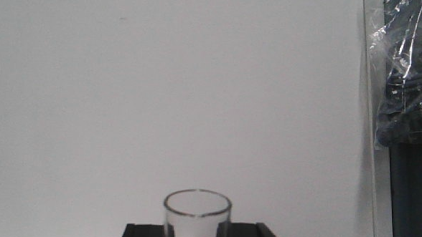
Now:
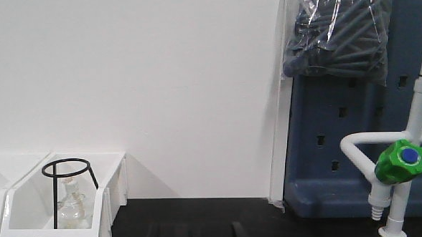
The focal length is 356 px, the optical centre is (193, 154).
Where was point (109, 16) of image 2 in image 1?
[174, 98]
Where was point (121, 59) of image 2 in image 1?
[186, 140]
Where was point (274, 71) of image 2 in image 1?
[364, 142]
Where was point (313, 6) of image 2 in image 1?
[405, 64]
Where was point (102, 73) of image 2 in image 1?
[167, 156]
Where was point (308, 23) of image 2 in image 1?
[402, 83]
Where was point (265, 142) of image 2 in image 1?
[363, 229]
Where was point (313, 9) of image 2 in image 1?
[406, 67]
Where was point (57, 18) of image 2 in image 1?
[124, 105]
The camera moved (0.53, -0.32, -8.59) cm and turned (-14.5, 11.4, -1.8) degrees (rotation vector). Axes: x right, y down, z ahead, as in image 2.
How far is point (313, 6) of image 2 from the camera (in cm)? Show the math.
In image 1: (405, 64)
Lens distortion: small
Without the rotation = (405, 64) rotated by (14.5, -11.4, 1.8) degrees = (337, -21)
Shift in y = -21 − 6 = -27 px
Pixels from centre = -21 − 154 = -175 px
Depth = (focal length × move down − pixels from centre × move ahead) ÷ shift = (356 × (-0.32) − (-175) × (-8.59)) ÷ (-27) = (-113.92 − 1503.25) ÷ (-27) = -1617.17 ÷ (-27) = 59.9 cm
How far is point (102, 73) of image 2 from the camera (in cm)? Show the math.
In image 1: (167, 156)
Lens distortion: small
Without the rotation = (167, 156) rotated by (14.5, -11.4, 1.8) degrees = (93, 60)
Shift in y = 60 − 73 = -13 px
Pixels from centre = 60 − 154 = -94 px
Depth = (focal length × move down − pixels from centre × move ahead) ÷ shift = (356 × (-0.32) − (-94) × (-8.59)) ÷ (-13) = (-113.92 − 807.46) ÷ (-13) = -921.38 ÷ (-13) = 70.9 cm
